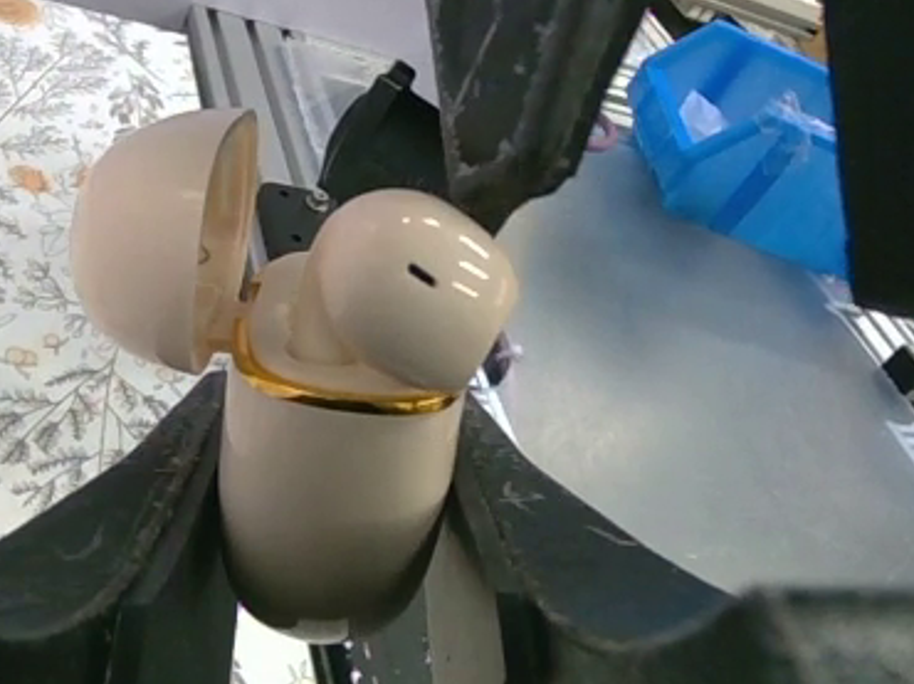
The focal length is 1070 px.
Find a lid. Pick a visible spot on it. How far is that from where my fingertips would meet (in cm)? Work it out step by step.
Where the fingertips would meet: pixel (330, 399), depth ≈ 14.9 cm
Lid: pixel (161, 216), depth ≈ 9.3 cm
Ahead = object depth − fingertip depth = 9.3 − 14.9 = -5.6 cm
Right of the fingertips ≈ -1.4 cm
Down from the fingertips ≈ -2.3 cm
Straight-line distance = √(ahead² + right² + down²) = √((-5.6)² + (-1.4)² + (-2.3)²) = 6.2 cm
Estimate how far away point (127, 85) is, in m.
0.671
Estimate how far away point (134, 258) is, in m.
0.092
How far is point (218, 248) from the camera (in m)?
0.096
